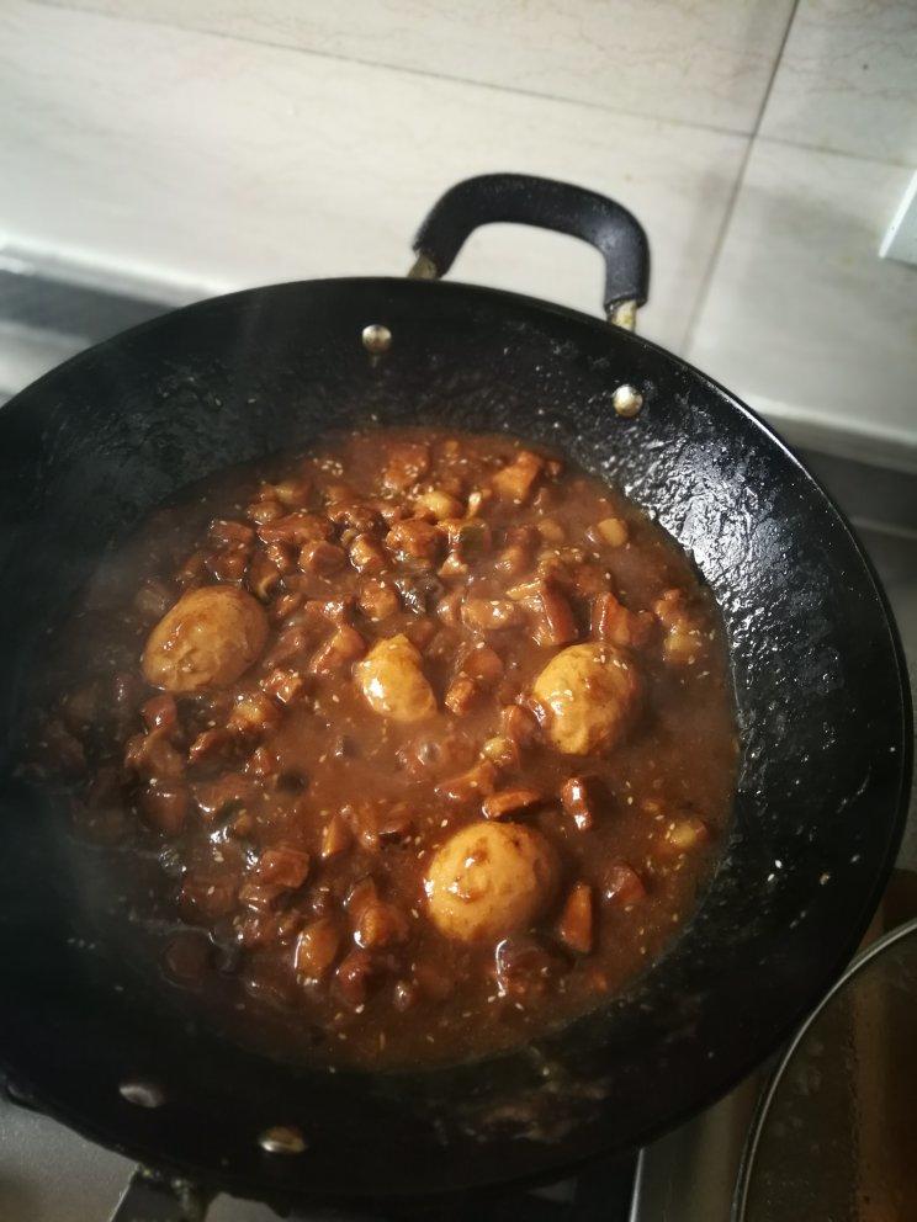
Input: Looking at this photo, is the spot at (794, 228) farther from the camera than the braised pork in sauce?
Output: Yes.
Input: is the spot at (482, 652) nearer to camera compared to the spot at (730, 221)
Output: Yes.
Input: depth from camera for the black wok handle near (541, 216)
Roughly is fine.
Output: 58 cm.
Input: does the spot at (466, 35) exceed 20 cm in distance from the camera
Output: Yes.
